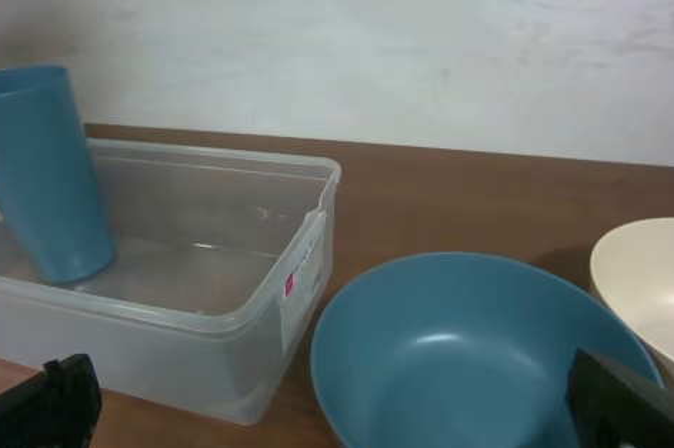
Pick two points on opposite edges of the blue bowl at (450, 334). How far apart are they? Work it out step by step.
Actual span ~ 16.5 cm
Edges: (312, 360), (651, 360)
Span in pixels = 651 - 312 = 339 px
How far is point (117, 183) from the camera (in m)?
0.43
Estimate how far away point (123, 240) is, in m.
0.46
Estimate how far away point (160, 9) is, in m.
0.64
